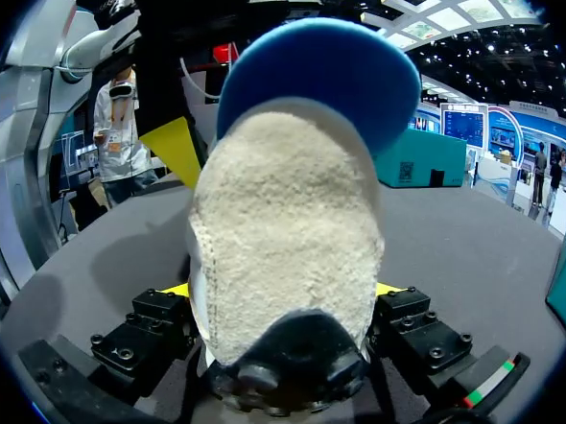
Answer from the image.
how much farther is the spot at pixel (407, 191) compared to the spot at pixel (451, 247)
=> The gap is 0.207 m.
Which is more close to camera, the spot at pixel (415, 232) or the spot at pixel (409, 296)?
=> Closer: the spot at pixel (409, 296)
how far between the spot at pixel (140, 227) and the spot at pixel (451, 247)
=> I get 0.424 m.
